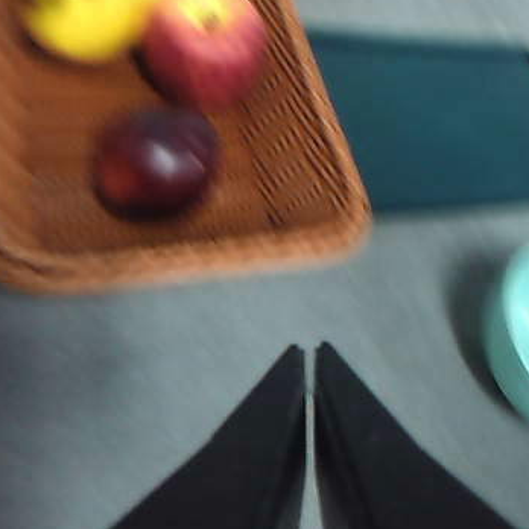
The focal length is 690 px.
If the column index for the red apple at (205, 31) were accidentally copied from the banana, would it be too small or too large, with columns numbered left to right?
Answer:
Too small
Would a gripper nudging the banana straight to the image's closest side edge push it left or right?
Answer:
Left
